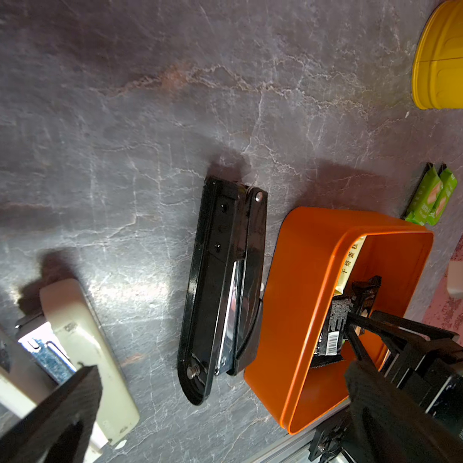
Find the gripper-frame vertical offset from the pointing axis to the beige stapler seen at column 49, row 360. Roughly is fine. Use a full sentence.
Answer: The gripper's vertical error to the beige stapler seen at column 49, row 360, expressed in its own frame, is 0.02 m down.
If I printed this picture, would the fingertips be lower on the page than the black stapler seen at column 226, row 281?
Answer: Yes.
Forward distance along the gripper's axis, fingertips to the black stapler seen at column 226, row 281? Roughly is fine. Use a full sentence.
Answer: The approach-axis offset between the TCP and the black stapler seen at column 226, row 281 is 0.08 m.
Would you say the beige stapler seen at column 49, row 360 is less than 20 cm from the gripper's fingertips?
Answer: yes
